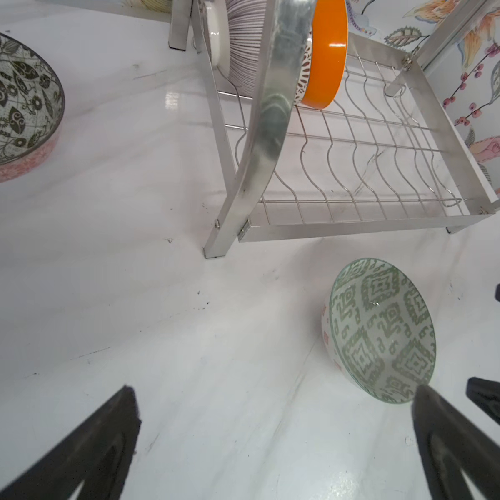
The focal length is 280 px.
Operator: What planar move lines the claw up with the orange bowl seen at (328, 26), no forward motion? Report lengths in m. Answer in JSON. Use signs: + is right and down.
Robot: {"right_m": 0.055, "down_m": -0.141}
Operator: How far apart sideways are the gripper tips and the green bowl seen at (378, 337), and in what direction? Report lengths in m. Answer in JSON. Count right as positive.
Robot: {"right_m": 0.111}
